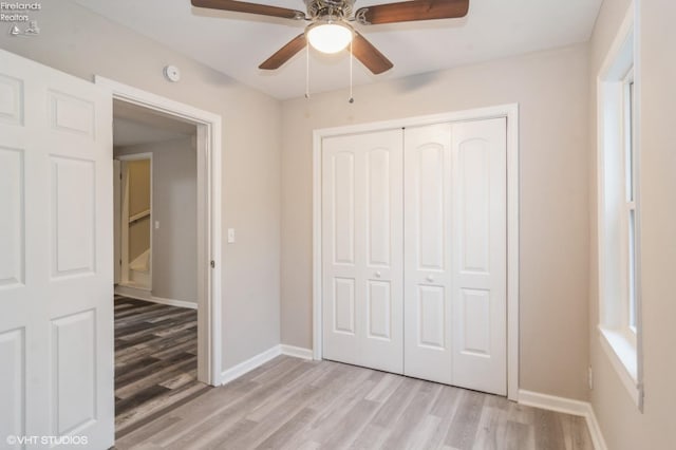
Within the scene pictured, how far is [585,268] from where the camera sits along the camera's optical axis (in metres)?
2.32

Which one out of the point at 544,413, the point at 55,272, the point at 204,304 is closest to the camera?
the point at 55,272

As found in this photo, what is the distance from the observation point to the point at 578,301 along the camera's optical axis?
235 centimetres

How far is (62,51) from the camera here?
6.03ft

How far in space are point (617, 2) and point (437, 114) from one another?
4.15 ft

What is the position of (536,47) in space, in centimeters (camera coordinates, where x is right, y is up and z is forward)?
(135, 122, 239)

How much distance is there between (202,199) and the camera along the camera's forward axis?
9.07ft

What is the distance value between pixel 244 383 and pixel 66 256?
5.43 ft

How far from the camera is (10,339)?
1558 mm

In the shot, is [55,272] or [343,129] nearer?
[55,272]

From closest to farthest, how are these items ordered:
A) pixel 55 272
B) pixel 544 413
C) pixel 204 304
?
pixel 55 272 → pixel 544 413 → pixel 204 304

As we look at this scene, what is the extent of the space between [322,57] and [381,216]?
1.33 meters

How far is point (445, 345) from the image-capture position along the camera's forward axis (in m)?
2.78

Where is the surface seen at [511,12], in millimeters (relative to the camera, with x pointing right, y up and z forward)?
(992, 1215, 1994)

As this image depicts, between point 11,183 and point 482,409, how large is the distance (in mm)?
2969

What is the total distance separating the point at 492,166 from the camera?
2.60m

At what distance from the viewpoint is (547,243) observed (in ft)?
7.97

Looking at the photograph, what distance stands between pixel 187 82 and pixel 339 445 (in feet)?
8.56

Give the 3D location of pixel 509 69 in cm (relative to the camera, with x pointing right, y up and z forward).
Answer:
(125, 113, 254)

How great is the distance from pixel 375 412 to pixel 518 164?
201 cm

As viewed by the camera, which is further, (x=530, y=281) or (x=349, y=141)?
(x=349, y=141)

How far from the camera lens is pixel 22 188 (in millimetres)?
1592

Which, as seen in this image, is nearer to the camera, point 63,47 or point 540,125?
point 63,47
